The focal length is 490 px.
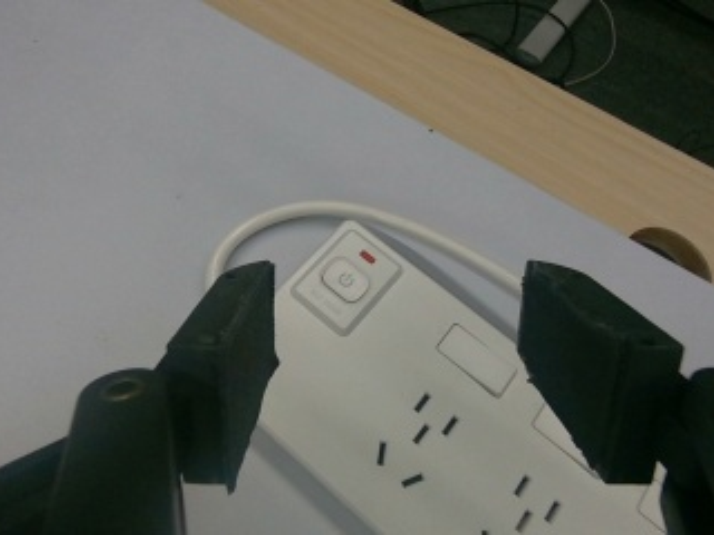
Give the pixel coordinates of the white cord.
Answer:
(268,217)

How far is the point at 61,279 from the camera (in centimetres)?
20.9

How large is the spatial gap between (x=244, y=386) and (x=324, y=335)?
0.104 metres

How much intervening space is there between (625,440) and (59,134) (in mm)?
268

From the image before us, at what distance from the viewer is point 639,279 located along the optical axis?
0.229 m

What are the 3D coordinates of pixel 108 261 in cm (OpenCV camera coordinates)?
(-11.0, -0.3, 21.3)

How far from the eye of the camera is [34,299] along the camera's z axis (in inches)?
8.03

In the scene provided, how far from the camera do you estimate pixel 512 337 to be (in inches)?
8.35

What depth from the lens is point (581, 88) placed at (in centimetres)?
105.4

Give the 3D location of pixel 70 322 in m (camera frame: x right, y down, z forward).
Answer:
(-0.120, 0.023, 0.201)

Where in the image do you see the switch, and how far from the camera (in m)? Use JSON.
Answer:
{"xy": [346, 279], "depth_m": 0.190}

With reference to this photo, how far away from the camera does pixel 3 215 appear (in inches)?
8.61

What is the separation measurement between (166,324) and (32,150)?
117 millimetres

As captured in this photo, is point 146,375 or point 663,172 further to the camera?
point 663,172

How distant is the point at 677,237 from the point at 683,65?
1.104 m

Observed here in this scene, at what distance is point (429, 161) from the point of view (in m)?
0.250

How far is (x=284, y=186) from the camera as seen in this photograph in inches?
9.33

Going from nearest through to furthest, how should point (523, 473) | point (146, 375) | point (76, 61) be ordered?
1. point (146, 375)
2. point (523, 473)
3. point (76, 61)

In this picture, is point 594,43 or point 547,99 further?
point 594,43
